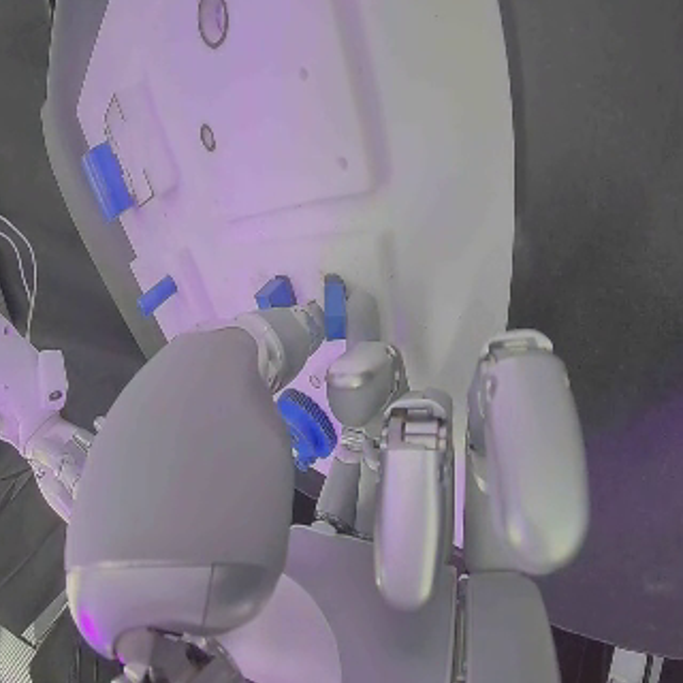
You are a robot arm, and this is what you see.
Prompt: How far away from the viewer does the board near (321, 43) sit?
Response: 8.4 centimeters

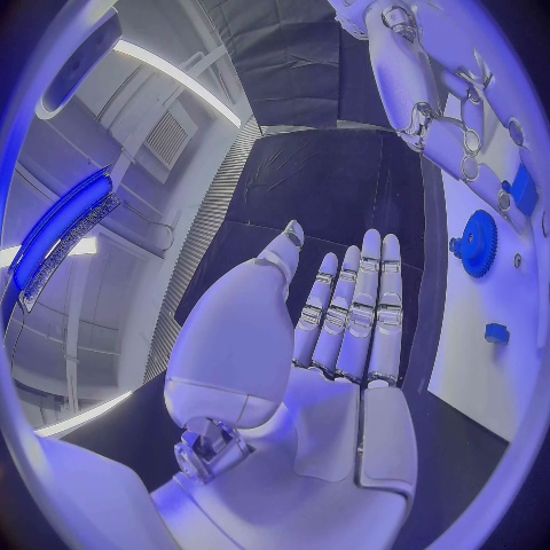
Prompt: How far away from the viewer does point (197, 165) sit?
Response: 156.0 centimeters

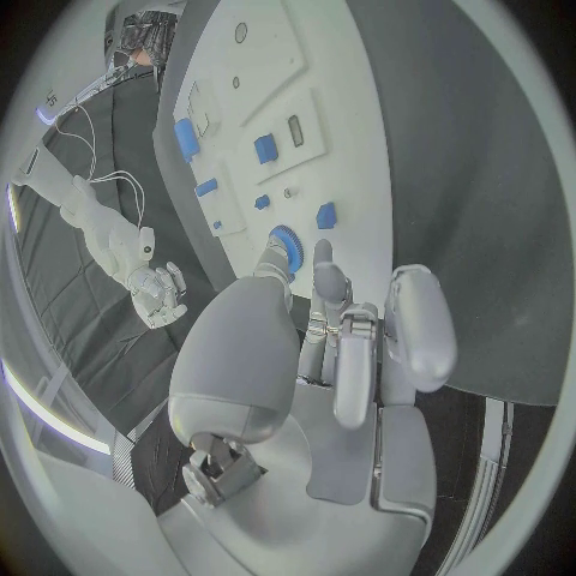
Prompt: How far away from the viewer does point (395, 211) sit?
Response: 12.4 centimeters

